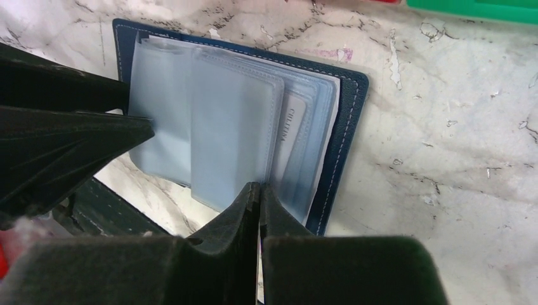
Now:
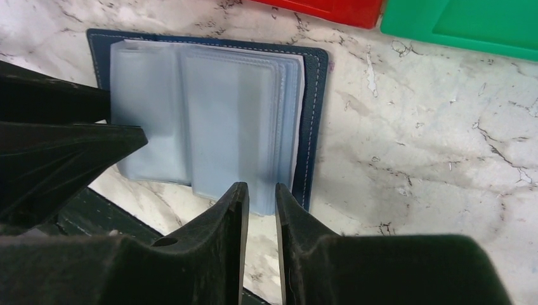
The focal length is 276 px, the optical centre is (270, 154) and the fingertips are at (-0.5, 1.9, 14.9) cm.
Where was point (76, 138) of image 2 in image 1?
[77, 126]
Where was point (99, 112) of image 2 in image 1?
[113, 103]
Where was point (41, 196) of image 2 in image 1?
[40, 187]
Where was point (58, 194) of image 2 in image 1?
[57, 186]
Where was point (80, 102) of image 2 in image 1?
[92, 92]
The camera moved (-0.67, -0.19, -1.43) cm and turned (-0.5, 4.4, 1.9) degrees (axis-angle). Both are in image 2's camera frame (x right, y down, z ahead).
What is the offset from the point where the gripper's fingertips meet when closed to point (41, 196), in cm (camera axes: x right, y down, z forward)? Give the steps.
Same point in image 1: (40, 187)
Lens distortion: small
Corrected for the turn = (40, 187) rotated by (0.5, -4.4, -1.9) degrees = (3, 195)
Disparity in x = 3 − 41 = -38 px
Pixels from centre = 3 − 270 = -267 px
Depth = (focal length × move right − pixels from centre × move ahead) / disparity = (276 × (-0.67) − (-267) × (-1.43)) / (-38) = (-184.92 − 381.81) / (-38) = -566.73 / (-38) = 14.9 cm
Right of the camera = (x − centre x) × depth / focal length = (41 − 270) × 14.9 / 276 = -12.4 cm
Down from the camera = (y − centre y) × depth / focal length = (196 − 154) × 14.9 / 276 = 2.3 cm
From the fingertips = (right, down, depth) − fingertips = (-12.4, 2.3, 14.9) − (-0.5, 1.9, 14.9) = (-11.9, 0.4, 0.0) cm
Would closing now pinch that exact spot? no
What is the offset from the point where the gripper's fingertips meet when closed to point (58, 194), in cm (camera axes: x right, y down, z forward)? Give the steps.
Same point in image 1: (57, 186)
Lens distortion: small
Corrected for the turn = (57, 186) rotated by (0.5, -4.4, -1.9) degrees = (23, 193)
Disparity in x = 23 − 58 = -35 px
Pixels from centre = 23 − 270 = -247 px
Depth = (focal length × move right − pixels from centre × move ahead) / disparity = (276 × (-0.67) − (-247) × (-1.43)) / (-35) = (-184.92 − 353.21) / (-35) = -538.13 / (-35) = 15.4 cm
Right of the camera ≈ -12.0 cm
Down from the camera ≈ 2.3 cm
From the fingertips = (right, down, depth) − fingertips = (-12.0, 2.3, 15.4) − (-0.5, 1.9, 14.9) = (-11.5, 0.4, 0.5) cm
Would closing now pinch that exact spot? no
